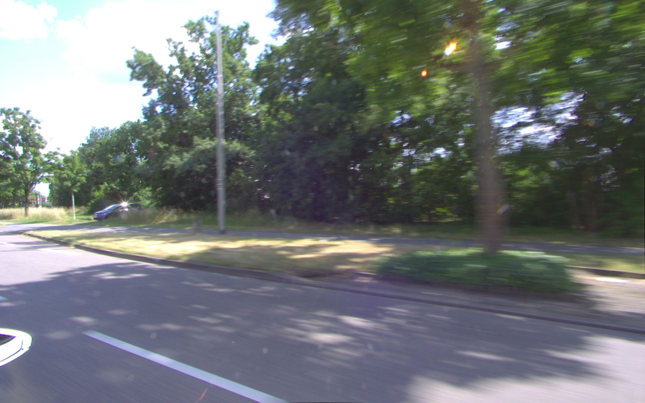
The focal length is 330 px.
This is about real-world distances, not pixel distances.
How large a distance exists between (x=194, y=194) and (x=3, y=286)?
25.3 m

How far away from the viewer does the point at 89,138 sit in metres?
65.2

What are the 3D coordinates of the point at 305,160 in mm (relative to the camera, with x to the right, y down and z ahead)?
(-881, -2356, 16912)

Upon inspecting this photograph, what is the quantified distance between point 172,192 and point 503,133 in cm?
2544

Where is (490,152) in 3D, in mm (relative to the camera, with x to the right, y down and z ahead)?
(3318, -1048, 6529)

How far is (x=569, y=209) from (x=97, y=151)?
205ft

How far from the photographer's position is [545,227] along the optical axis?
1452cm

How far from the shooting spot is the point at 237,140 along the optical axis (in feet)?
96.7

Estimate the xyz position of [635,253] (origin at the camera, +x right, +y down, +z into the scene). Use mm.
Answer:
(8087, 1137, 8539)

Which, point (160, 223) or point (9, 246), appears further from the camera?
point (160, 223)

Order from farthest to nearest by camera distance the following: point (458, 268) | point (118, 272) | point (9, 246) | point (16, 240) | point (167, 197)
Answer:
point (167, 197)
point (16, 240)
point (9, 246)
point (118, 272)
point (458, 268)

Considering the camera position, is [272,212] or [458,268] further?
[272,212]

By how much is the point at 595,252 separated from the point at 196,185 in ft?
84.6

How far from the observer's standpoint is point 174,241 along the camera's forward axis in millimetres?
12442

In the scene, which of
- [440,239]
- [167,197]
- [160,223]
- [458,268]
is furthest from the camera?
[167,197]

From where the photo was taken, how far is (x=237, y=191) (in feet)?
89.8

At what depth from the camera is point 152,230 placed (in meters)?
18.8

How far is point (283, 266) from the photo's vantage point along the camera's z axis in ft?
24.7

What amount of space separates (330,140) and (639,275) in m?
12.5

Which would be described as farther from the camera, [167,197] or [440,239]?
[167,197]

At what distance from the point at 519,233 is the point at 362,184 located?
325 inches

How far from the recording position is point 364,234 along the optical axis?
1390 cm

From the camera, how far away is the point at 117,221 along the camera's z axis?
88.7ft
